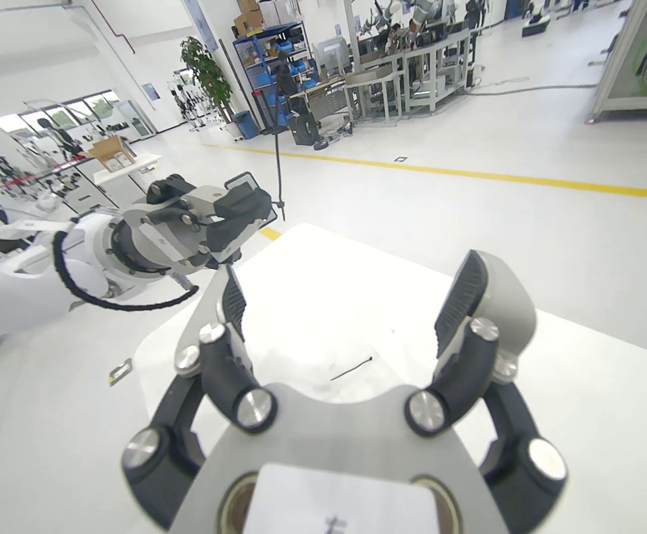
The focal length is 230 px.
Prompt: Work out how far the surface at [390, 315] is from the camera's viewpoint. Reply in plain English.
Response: The camera is separated from the surface at [390, 315] by 1.6 ft.

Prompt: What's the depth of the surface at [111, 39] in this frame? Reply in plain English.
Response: In this image, the depth of the surface at [111, 39] is roughly 14.1 ft.

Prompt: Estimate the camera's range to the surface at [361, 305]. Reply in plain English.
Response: The surface at [361, 305] sits 1.7 ft from the camera.

